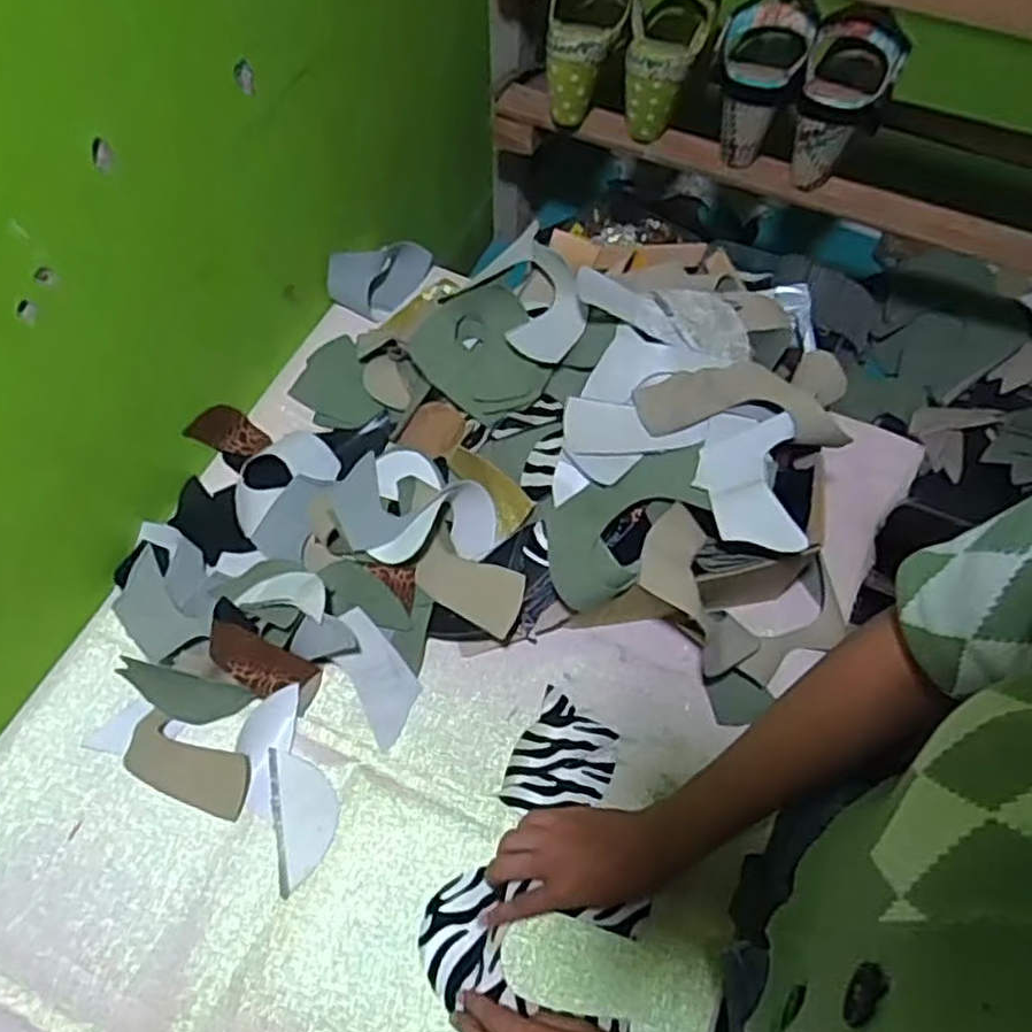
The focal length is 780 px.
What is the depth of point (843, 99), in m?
0.68
